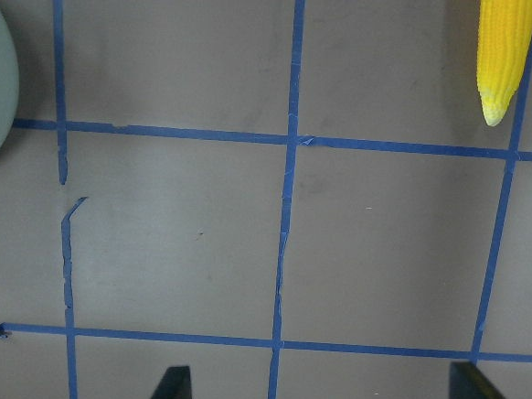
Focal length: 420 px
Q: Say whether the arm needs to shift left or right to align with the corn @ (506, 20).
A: Right
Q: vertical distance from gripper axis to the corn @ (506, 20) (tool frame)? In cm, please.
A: Up 21.3 cm
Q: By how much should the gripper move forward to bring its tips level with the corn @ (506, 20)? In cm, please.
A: 24.3 cm
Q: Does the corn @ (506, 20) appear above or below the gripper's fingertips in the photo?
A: Above
